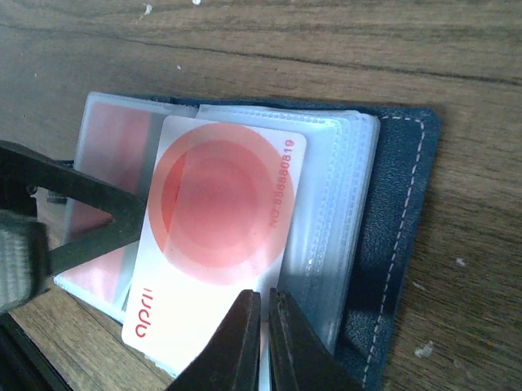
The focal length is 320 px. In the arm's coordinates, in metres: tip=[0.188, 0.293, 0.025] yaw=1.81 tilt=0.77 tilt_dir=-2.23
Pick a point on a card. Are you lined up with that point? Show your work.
Card: at (223, 186)
Where the gripper would land if it went straight down: (264, 310)
Offset right in the picture ≈ -0.011 m
Offset up in the picture ≈ 0.038 m
Picture right, in the arm's axes = (cos(yaw), sin(yaw)) = (cos(1.81), sin(1.81)) = (-0.237, 0.972)
Picture up, in the arm's axes = (-sin(yaw), cos(yaw)) = (-0.972, -0.237)
Move = offset right × picture right + offset up × picture up = -0.011 × (-0.237, 0.972) + 0.038 × (-0.972, -0.237) = (-0.034, -0.020) m
Goal = tip + move = (0.188, 0.293) + (-0.034, -0.020) = (0.154, 0.273) m
Distance to move = √((-0.034)² + (-0.020)²) = 0.039 m
Lined up (within 0.02 m)? 0.039 ≥ 0.02, so no
